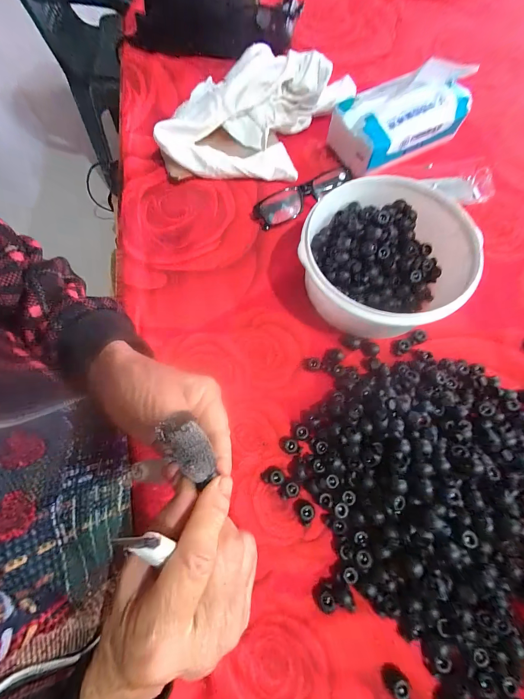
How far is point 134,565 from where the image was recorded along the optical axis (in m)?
0.16

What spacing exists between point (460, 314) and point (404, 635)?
302 millimetres

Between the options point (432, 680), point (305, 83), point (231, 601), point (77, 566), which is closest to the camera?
point (231, 601)

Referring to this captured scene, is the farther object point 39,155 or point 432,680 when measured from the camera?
point 39,155

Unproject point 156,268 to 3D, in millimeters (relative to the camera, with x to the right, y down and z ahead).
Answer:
(-128, -99, 346)

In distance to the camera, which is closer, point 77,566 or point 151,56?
point 77,566

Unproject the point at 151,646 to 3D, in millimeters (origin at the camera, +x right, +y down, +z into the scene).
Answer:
(-48, 130, 124)

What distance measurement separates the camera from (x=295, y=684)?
214 mm

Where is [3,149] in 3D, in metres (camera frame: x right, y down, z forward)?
(-1.306, -1.011, 1.439)

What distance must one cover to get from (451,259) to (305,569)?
38.1 cm

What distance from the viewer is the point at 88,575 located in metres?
0.20

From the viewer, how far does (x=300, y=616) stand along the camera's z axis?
0.23 m

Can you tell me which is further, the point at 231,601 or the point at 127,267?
the point at 127,267

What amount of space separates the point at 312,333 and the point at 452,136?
0.36 metres

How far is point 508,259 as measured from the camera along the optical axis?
1.135 ft

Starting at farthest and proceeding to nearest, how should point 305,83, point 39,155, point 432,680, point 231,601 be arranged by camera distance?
1. point 39,155
2. point 305,83
3. point 432,680
4. point 231,601

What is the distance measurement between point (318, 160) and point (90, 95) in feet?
2.32

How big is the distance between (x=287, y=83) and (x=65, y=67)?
2.209ft

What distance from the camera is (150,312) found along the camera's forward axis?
329 mm

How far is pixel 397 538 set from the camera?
230 millimetres

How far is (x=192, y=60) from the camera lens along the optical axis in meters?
0.48

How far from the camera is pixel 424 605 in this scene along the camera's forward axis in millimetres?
219

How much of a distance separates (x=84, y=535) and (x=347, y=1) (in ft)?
3.06
